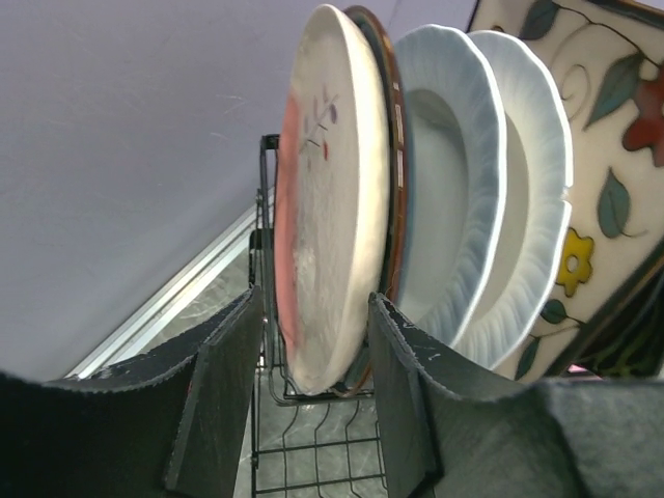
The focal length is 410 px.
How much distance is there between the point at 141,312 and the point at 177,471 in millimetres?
487

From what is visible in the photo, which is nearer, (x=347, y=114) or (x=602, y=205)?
(x=347, y=114)

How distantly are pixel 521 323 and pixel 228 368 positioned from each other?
13.6 centimetres

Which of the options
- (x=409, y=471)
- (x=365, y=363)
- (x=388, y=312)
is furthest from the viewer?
(x=365, y=363)

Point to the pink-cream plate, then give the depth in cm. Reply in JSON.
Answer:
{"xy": [332, 188], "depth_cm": 18.5}

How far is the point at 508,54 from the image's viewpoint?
0.196 m

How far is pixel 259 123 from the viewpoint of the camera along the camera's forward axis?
1.540 ft

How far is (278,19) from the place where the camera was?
1.228 feet

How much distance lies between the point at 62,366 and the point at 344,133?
0.461 m

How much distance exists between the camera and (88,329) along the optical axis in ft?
1.492

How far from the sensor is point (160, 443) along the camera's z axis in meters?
0.064

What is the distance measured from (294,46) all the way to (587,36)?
30.5 centimetres

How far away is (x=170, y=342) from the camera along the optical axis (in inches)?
3.68

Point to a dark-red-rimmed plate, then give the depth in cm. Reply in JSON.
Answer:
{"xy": [393, 156], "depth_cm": 14.8}

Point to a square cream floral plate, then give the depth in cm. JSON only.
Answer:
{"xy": [612, 126], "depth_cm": 18.3}

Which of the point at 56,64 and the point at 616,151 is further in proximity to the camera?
the point at 56,64

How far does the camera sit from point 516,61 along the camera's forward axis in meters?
0.192

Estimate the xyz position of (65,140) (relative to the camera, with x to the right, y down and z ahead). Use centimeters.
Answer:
(-17.9, -7.5, 27.1)

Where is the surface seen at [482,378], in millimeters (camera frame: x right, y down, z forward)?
(28, 23, 73)

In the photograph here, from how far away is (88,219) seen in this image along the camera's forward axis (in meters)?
0.338
